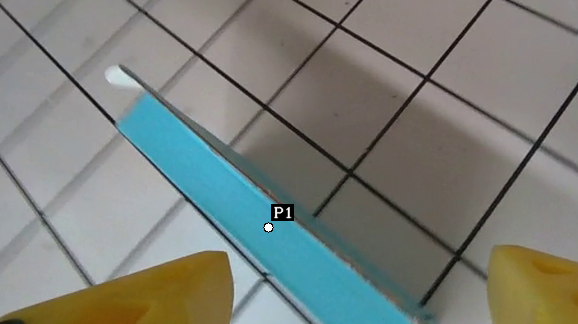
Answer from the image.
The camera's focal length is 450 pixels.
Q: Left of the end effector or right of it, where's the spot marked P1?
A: left
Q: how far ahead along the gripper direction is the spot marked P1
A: about 0.098 m
